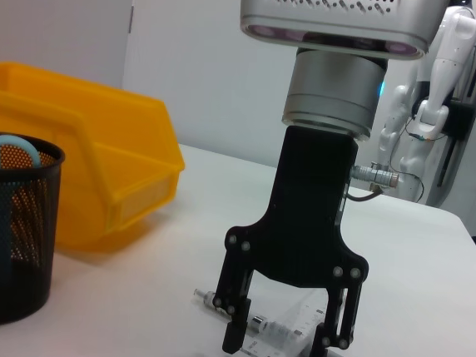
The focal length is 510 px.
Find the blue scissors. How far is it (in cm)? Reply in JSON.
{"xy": [4, 190], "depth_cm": 29.8}
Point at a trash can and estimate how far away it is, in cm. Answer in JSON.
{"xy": [25, 190], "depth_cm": 30.6}
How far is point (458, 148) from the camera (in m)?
2.006
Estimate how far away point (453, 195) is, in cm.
203.6
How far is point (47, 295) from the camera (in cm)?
35.8
